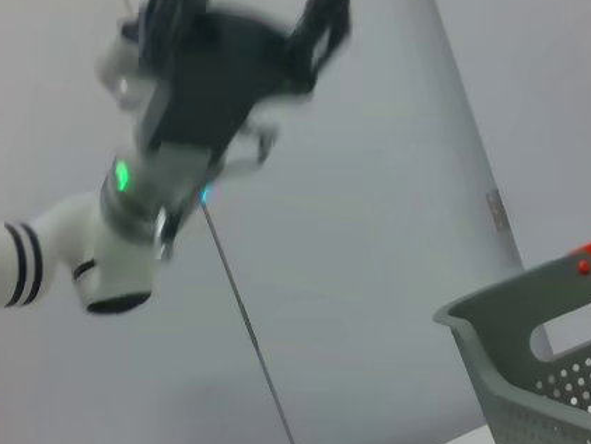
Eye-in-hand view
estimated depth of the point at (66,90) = 824 mm
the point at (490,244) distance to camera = 923 mm
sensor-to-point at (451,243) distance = 915 mm
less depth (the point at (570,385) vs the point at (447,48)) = the point at (570,385)
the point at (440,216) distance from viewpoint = 912 mm
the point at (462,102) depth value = 910 mm
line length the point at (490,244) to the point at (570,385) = 346 mm
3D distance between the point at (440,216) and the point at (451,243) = 31 mm
